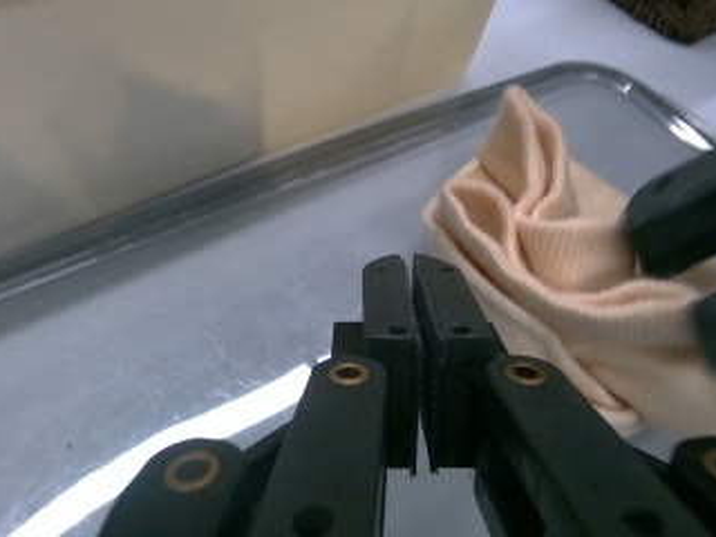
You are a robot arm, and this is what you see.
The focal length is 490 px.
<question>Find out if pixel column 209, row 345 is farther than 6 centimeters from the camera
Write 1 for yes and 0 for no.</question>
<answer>1</answer>
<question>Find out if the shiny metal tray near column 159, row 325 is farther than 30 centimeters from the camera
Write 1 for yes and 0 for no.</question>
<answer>0</answer>
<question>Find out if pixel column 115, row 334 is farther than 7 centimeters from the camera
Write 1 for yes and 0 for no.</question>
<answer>1</answer>
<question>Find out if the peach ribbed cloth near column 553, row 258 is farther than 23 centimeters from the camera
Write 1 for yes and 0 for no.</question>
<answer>0</answer>
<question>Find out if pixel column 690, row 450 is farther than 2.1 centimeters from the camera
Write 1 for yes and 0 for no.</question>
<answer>1</answer>
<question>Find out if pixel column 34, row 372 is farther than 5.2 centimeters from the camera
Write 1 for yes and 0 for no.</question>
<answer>1</answer>
